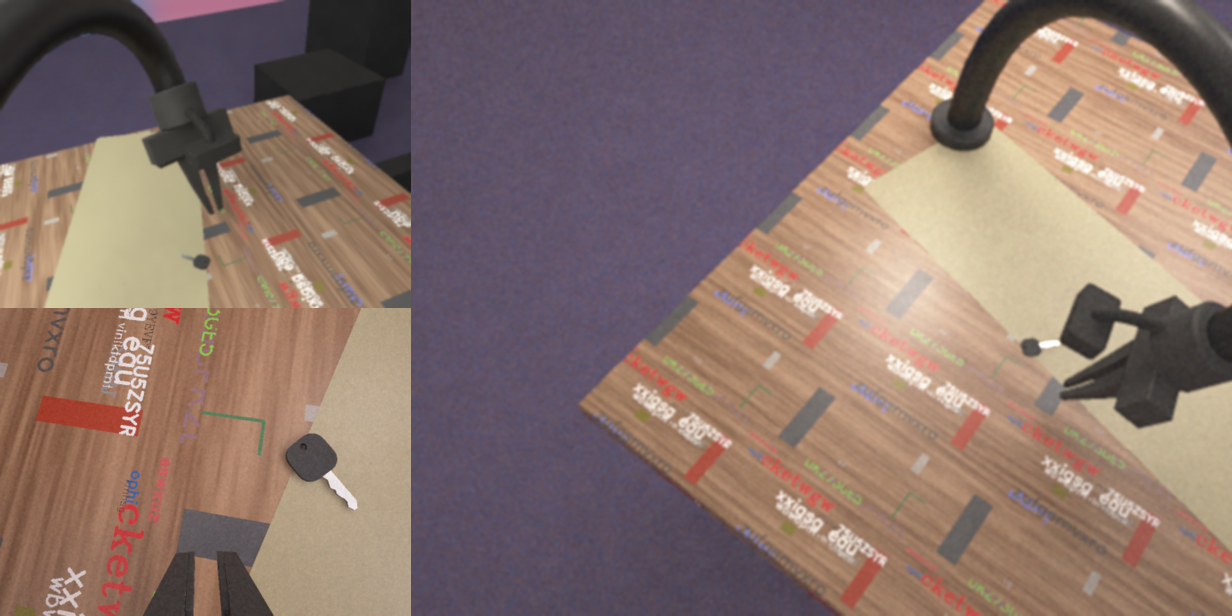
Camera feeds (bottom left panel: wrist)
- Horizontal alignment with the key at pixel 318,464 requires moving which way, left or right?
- right
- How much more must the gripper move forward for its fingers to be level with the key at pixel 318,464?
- 1.7 inches
